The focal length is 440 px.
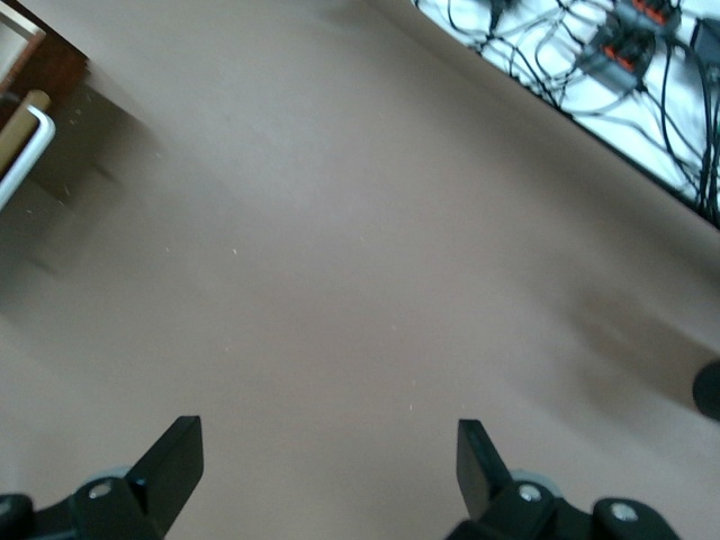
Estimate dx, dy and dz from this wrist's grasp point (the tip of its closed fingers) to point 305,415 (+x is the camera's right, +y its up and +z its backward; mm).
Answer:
(-75, -156, -487)

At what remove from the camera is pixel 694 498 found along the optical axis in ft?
2.100

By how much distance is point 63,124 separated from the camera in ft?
2.179

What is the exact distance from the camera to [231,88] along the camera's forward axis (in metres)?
0.663

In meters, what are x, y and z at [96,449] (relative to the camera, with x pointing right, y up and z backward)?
(-0.405, -0.270, -0.654)

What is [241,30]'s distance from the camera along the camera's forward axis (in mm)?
664

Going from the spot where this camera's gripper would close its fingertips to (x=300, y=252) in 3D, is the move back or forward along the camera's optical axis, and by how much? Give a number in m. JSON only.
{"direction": "forward", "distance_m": 0.492}

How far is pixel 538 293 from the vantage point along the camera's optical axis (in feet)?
2.132

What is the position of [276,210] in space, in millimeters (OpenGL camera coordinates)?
(-131, 92, -658)

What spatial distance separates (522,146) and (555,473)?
491mm

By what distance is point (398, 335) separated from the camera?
0.651m

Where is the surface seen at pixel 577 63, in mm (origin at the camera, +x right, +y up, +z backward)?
(322, 312, -647)

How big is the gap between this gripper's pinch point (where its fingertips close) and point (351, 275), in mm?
493

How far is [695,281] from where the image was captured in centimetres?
64.7

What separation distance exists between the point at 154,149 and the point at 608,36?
2.312 ft

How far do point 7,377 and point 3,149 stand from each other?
1.192ft

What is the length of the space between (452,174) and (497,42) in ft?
0.695

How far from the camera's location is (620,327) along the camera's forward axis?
0.647 m

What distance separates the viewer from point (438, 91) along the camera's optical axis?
65.8 centimetres

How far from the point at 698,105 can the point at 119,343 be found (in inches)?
36.99

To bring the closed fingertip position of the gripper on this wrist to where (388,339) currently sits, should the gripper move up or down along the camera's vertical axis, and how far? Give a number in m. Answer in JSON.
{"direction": "down", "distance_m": 0.041}

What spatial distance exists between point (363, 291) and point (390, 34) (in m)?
0.395
